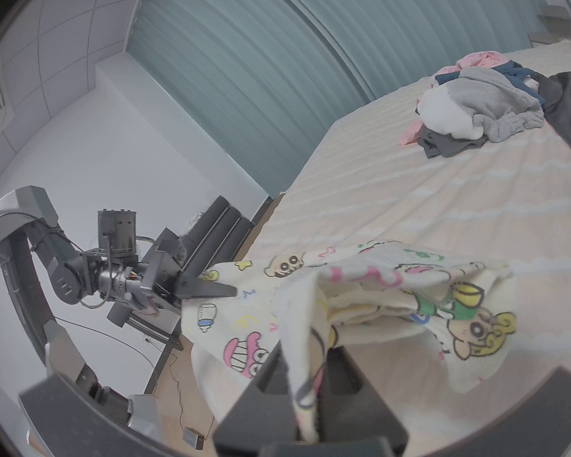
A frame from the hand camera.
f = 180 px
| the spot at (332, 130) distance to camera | 1.00 metres |
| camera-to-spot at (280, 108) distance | 1.44 metres |
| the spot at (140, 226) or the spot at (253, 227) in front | the spot at (140, 226) |
